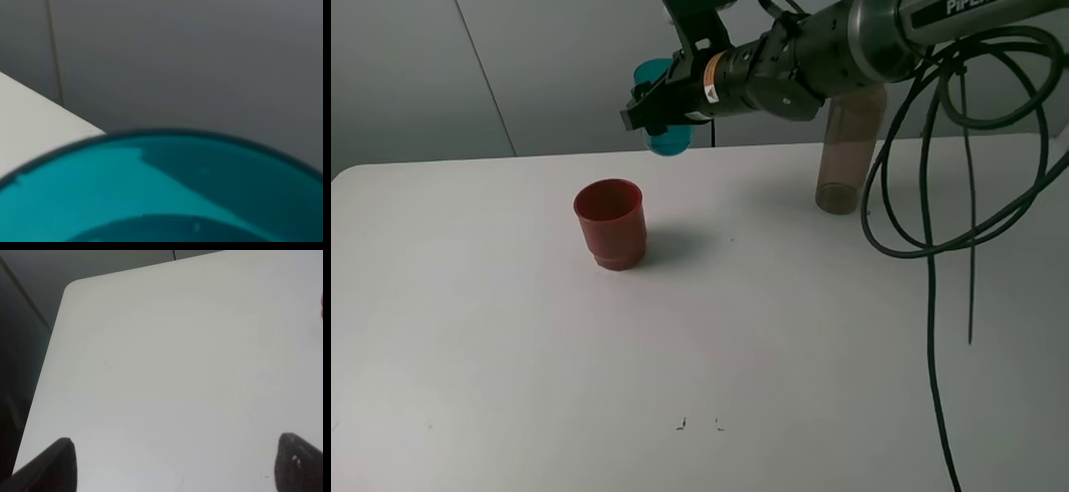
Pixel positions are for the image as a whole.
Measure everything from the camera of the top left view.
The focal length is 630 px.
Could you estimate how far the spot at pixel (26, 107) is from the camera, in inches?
14.8 inches
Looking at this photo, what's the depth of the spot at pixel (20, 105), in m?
0.376 metres
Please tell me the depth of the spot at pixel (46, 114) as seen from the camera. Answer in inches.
14.6 inches
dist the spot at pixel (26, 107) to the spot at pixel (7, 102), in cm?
1.2 centimetres
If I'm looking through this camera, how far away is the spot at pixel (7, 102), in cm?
37.8 centimetres
